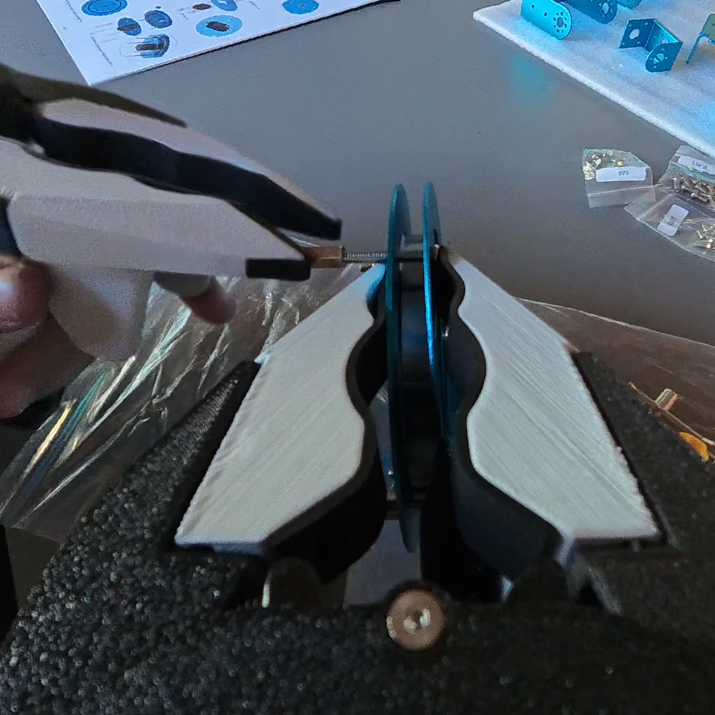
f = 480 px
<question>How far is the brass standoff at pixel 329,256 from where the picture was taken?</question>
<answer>0.129 meters</answer>
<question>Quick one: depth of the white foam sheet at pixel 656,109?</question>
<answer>0.319 meters</answer>
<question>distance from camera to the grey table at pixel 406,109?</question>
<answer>0.349 meters</answer>
